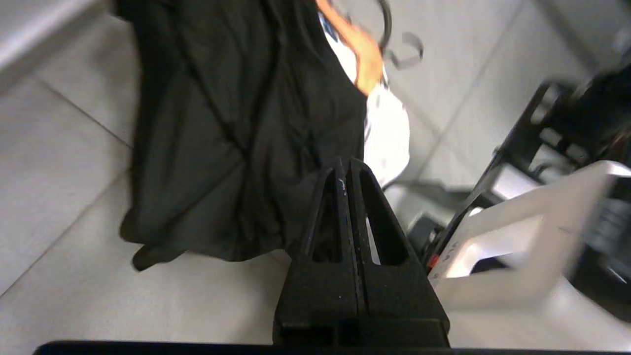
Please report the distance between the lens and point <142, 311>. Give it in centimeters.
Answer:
67.0cm
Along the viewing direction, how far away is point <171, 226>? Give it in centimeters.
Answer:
36.2cm
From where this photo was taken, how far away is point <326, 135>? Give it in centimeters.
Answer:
45.8cm
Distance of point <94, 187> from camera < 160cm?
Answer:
yes
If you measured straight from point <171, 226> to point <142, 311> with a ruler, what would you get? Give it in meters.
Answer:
0.431m
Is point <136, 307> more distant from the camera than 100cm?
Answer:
no
